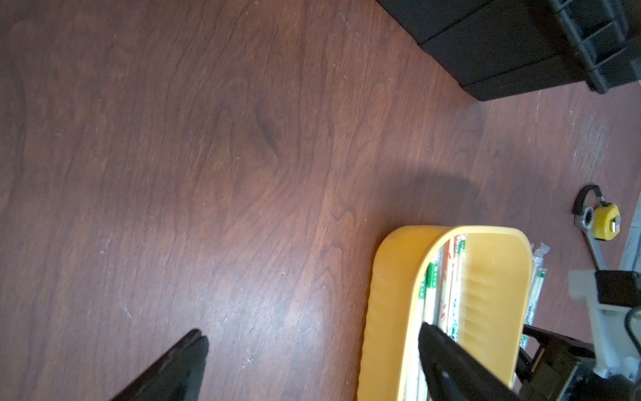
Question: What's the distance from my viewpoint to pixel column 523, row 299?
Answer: 9.1 inches.

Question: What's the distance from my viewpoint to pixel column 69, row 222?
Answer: 5.2 inches.

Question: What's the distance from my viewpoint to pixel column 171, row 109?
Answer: 5.7 inches.

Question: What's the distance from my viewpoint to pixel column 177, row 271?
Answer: 6.2 inches.

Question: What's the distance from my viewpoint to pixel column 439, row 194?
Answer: 10.0 inches.

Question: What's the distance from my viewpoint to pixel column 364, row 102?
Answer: 7.9 inches.

